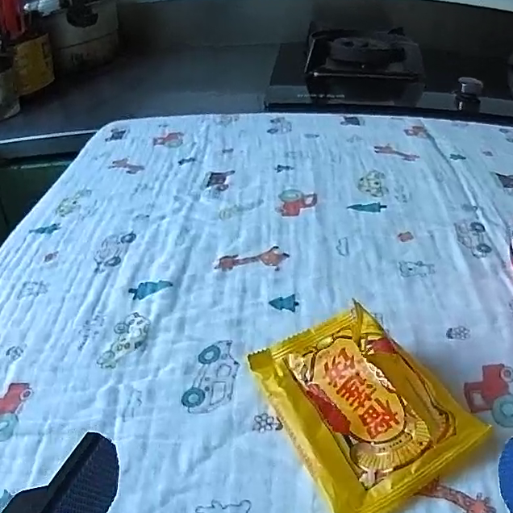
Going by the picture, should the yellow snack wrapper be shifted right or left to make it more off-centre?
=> Right
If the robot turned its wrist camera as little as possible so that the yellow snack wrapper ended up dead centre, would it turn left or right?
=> Right
